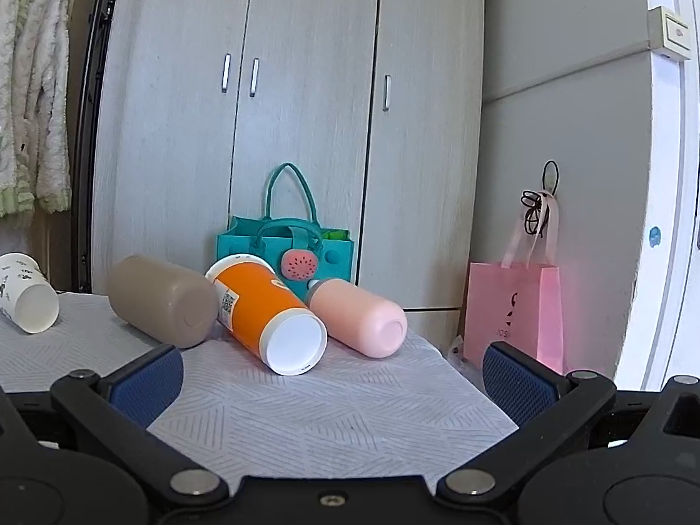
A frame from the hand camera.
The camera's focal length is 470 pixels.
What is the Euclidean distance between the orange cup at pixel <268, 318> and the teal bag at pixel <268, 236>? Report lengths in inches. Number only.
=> 26.7
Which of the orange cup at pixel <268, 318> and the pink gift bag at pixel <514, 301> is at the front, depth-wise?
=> orange cup
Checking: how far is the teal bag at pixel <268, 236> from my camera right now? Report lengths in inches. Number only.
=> 41.3
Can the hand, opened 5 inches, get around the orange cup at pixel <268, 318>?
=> yes
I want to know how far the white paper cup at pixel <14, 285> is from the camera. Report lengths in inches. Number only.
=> 14.6
